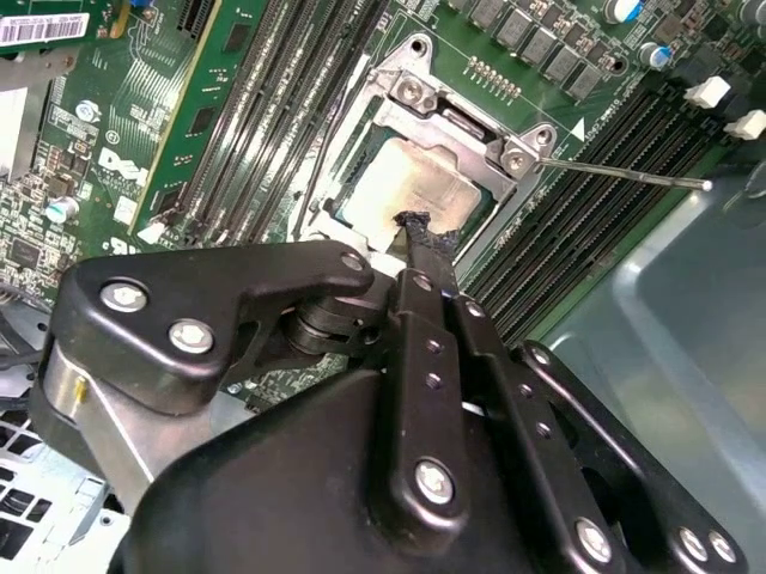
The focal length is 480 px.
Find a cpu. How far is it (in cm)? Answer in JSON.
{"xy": [401, 179], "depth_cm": 17.8}
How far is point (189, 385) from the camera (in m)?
0.067
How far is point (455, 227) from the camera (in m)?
0.188
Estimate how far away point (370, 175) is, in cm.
17.7
